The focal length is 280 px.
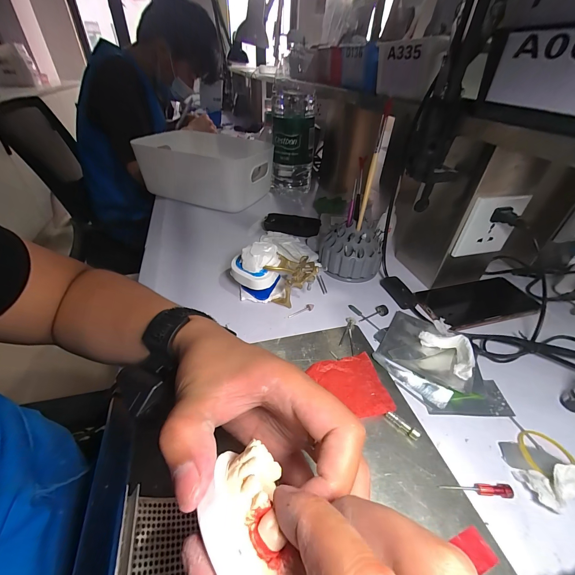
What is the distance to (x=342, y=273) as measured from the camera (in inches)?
17.31

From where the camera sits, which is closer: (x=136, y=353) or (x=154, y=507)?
(x=154, y=507)

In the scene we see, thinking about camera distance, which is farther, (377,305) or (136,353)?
(377,305)

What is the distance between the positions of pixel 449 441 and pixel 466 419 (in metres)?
0.03

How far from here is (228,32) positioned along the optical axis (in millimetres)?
1667

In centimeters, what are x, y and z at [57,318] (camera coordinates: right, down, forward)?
(-25.8, 3.4, 31.0)

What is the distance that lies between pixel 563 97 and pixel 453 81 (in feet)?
0.29

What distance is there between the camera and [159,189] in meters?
0.66

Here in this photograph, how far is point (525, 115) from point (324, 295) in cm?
28.4

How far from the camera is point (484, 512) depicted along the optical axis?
0.22 metres

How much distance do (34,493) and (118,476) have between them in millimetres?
88

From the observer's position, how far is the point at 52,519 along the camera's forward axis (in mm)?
251

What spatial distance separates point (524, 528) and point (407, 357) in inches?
6.35

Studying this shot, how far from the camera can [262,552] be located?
0.319ft

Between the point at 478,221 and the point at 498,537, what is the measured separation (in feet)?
1.09

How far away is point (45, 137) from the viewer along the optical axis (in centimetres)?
100.0

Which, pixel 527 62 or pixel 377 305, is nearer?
pixel 527 62

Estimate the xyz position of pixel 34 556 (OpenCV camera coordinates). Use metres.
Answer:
(-0.209, 0.221, 0.228)

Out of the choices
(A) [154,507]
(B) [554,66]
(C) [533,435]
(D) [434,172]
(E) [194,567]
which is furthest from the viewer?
(D) [434,172]

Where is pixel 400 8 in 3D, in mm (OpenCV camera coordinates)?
(268, -661, 654)

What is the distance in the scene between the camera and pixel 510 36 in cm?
23.0

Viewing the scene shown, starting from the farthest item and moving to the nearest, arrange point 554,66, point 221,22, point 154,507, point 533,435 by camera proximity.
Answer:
point 221,22
point 533,435
point 554,66
point 154,507

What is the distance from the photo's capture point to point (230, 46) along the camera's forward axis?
168.4cm
